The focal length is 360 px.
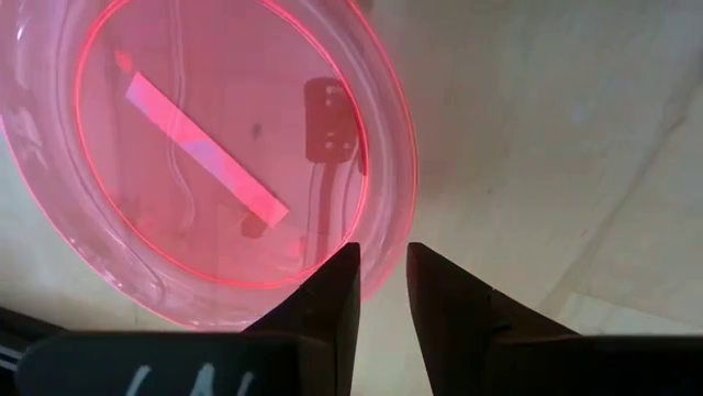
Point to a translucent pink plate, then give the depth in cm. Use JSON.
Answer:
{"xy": [247, 94], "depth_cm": 12.5}

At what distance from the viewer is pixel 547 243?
0.126 metres

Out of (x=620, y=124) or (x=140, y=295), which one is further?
(x=140, y=295)

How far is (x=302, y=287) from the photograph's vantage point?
76mm

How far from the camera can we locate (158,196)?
0.497 feet

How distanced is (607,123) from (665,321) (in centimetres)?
8.0

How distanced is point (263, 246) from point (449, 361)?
97 millimetres

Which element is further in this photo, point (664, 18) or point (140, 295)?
point (140, 295)

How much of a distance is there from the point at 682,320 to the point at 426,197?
103 millimetres

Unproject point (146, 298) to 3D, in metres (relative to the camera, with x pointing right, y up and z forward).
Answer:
(-0.106, -0.049, 0.180)

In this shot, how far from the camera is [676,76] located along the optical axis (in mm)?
99

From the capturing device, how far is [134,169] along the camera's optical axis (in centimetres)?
14.8

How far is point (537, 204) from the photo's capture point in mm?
121

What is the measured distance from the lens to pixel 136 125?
13.9cm

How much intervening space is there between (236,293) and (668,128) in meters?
0.172

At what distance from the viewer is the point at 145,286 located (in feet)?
0.578

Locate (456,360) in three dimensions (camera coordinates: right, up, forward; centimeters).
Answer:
(2.1, -3.2, 7.3)

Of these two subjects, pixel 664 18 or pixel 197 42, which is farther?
pixel 197 42
